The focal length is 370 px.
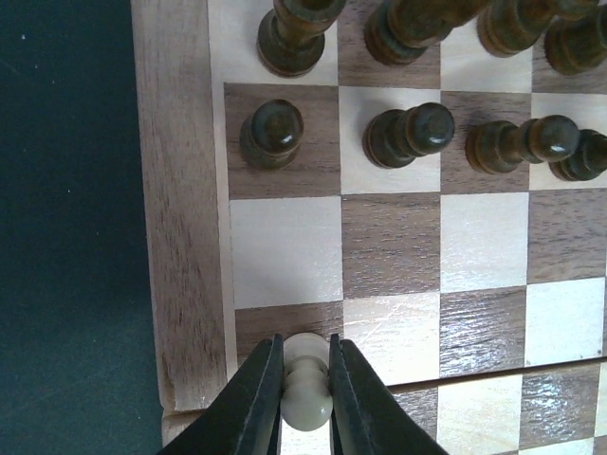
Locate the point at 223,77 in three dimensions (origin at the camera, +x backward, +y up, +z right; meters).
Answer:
(-0.095, 0.039, -0.021)

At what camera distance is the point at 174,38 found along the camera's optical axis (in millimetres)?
92

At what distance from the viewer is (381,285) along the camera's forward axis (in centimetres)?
10.9

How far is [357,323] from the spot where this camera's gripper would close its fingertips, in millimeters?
20

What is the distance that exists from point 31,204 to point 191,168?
0.184ft

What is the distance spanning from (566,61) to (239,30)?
0.310ft

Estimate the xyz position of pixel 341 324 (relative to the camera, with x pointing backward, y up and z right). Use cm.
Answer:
(-10.8, -2.7, 1.1)

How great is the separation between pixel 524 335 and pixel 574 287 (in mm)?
23

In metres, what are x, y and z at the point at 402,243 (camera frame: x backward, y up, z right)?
(-0.109, -0.004, 0.028)

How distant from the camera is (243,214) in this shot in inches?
3.91

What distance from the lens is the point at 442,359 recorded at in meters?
0.115

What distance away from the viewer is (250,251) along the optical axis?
101 mm

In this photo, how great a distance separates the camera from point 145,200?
96 millimetres

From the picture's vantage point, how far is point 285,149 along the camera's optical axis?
0.076 m

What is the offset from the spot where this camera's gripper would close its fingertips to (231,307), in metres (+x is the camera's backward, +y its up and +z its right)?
(-0.005, 0.012, -0.020)

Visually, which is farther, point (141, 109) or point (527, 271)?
point (527, 271)

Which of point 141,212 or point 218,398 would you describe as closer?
point 218,398

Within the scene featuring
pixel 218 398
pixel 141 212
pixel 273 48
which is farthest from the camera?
pixel 141 212

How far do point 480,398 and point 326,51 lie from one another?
116mm

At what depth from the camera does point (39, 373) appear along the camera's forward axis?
11.7cm

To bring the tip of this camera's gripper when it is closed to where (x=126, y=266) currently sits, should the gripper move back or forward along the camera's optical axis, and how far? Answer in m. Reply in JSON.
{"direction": "forward", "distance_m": 0.023}

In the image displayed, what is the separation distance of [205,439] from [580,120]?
0.135 meters

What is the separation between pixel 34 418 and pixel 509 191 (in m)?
0.166

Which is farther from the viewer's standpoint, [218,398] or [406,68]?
[406,68]

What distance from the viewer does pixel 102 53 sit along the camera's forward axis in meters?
0.110

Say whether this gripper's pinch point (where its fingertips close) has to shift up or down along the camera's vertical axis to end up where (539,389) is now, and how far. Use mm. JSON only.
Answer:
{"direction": "down", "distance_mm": 20}

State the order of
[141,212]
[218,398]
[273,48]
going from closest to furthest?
[218,398] → [273,48] → [141,212]
